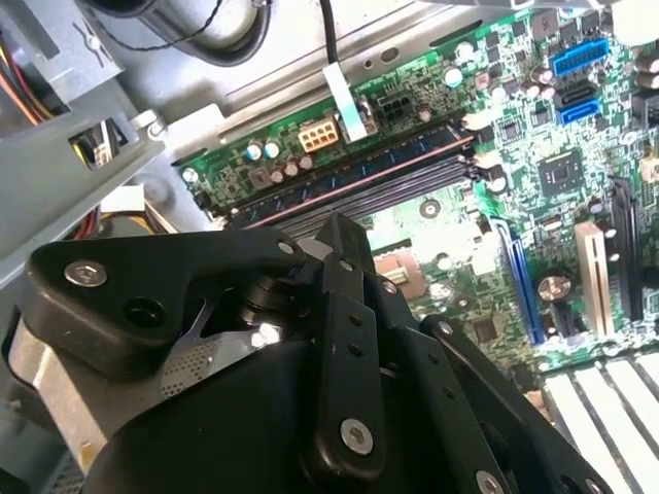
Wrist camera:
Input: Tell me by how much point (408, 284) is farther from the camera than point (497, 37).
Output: 7.7 cm
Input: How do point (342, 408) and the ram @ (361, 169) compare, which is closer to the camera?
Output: point (342, 408)
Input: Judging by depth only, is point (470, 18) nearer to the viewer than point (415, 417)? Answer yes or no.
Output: no
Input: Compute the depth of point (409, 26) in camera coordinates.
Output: 19.8 cm
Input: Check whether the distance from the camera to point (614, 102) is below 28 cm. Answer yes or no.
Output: yes
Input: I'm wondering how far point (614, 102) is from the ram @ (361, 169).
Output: 13.0 cm
